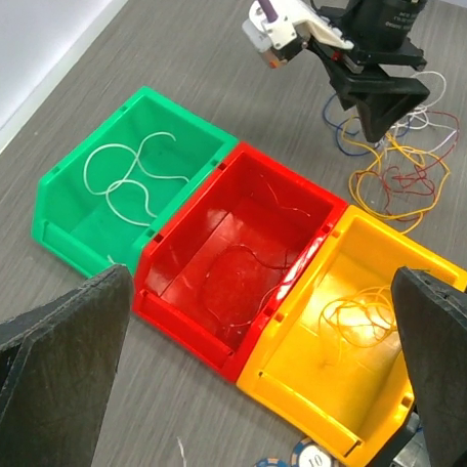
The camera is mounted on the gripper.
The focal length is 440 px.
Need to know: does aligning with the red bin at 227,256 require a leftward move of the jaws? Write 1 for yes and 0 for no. 1
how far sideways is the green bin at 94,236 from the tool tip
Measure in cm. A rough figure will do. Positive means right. -19
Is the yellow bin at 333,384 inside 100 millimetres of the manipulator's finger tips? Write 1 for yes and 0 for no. 0
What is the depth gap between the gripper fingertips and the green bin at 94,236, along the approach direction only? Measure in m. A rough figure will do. 0.20
